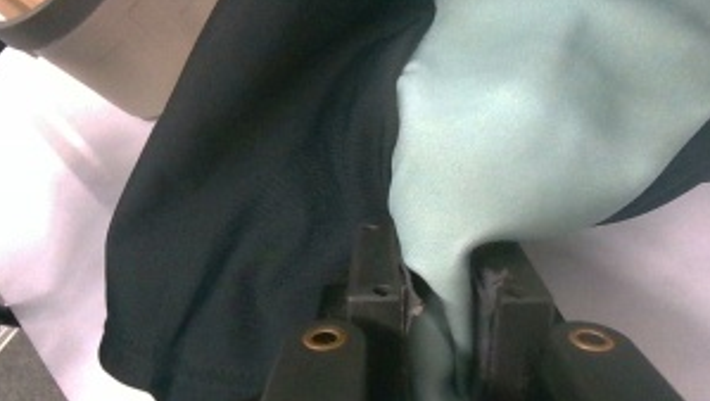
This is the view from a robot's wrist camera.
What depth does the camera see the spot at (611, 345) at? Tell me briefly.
The range from the camera to the spot at (611, 345) is 6.9 cm.
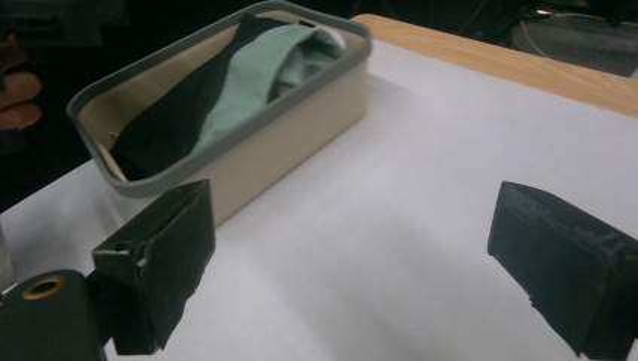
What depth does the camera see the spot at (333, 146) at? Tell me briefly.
The range from the camera to the spot at (333, 146) is 34.4 cm.
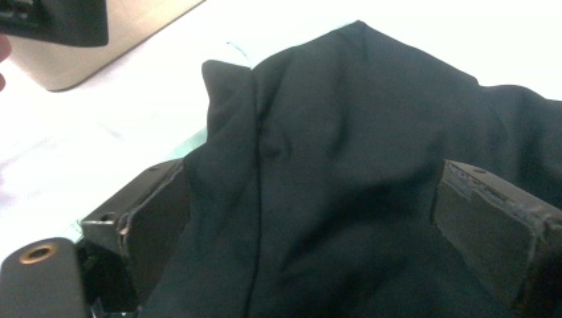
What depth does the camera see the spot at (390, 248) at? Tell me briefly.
The range from the camera to the spot at (390, 248) is 14.4 cm.
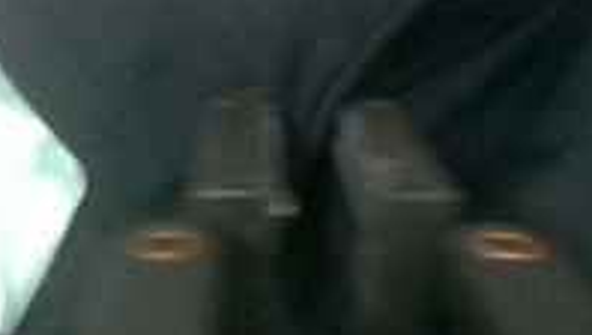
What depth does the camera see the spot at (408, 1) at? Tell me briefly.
The range from the camera to the spot at (408, 1) is 11.9 cm.
